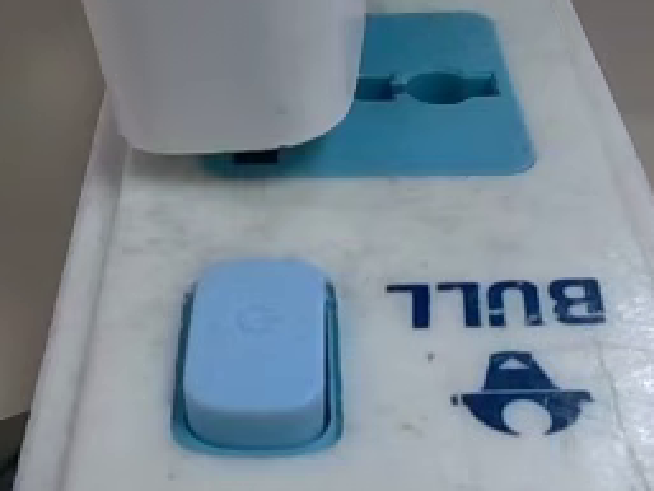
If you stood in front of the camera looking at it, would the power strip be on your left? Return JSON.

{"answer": "yes"}

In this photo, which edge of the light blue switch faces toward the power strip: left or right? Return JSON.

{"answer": "right"}

